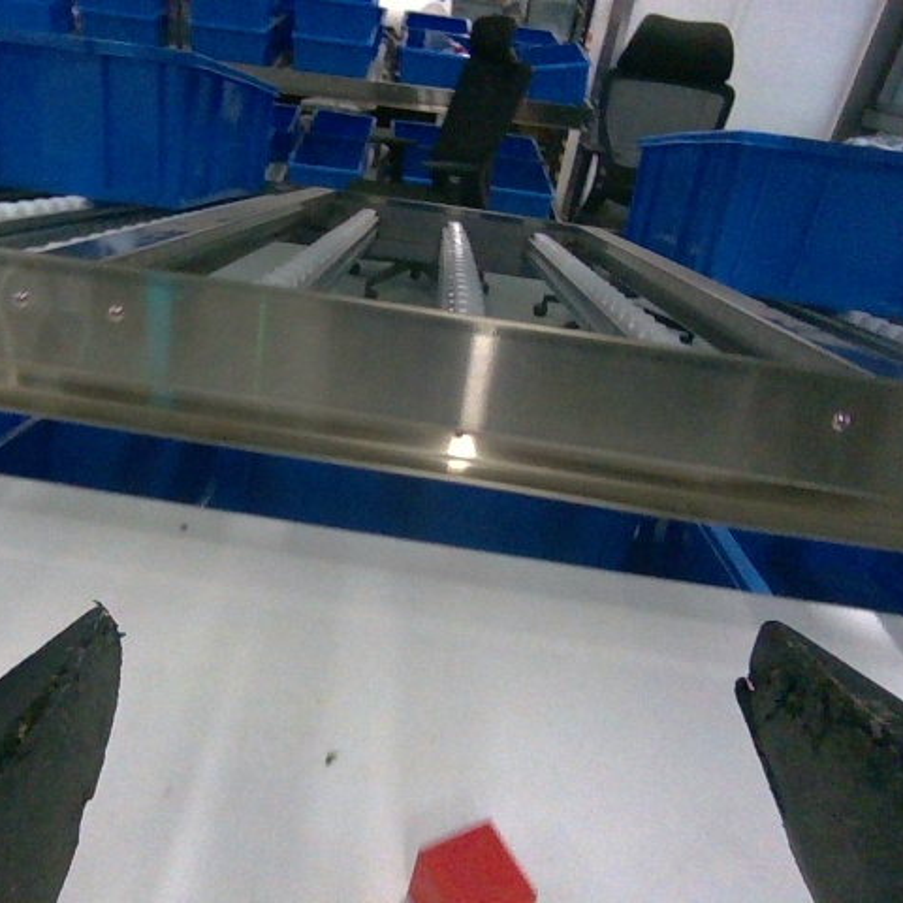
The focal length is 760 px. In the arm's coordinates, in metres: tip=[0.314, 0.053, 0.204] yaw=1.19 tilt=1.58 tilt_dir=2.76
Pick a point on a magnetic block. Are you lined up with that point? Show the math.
Magnetic block: pixel (469, 866)
Going straight down, the gripper lands: below the image
Error right in the image: about 0.052 m
Error up in the image: about 0.105 m
Image right, in the arm's axes = (cos(yaw), sin(yaw)) = (cos(1.19), sin(1.19)) = (0.372, 0.928)
Image up, in the arm's axes = (-sin(yaw), cos(yaw)) = (-0.928, 0.372)
Move = error right * image right + error up * image up = 0.052 * (0.372, 0.928) + 0.105 * (-0.928, 0.372) = (-0.078, 0.087) m
New position = tip + move = (0.314, 0.053) + (-0.078, 0.087) = (0.236, 0.140) m
Distance to move = sqrt((-0.078)^2 + 0.087^2) = 0.117 m
Lined up (within 0.02 m)? 0.117 >= 0.02, so no
